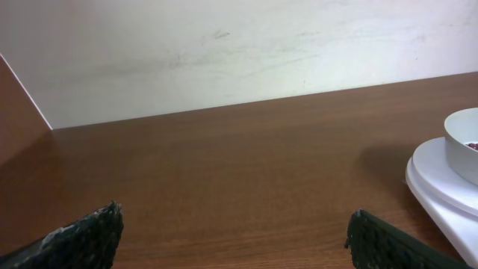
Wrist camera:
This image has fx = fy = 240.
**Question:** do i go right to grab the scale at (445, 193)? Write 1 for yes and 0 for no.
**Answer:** 1

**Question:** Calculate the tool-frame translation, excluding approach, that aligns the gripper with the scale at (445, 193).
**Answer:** 0.212m to the right, 0.091m down.

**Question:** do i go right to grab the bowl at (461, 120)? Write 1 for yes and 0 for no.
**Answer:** 1

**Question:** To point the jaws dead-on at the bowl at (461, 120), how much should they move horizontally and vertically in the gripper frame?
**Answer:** 0.268m to the right, 0.039m down.

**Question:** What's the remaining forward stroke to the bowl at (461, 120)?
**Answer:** 0.196m.

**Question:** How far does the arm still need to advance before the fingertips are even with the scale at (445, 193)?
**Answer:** 0.125m.

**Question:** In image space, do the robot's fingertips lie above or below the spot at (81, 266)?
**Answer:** Above.

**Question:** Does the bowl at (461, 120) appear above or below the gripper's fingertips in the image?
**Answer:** Above.

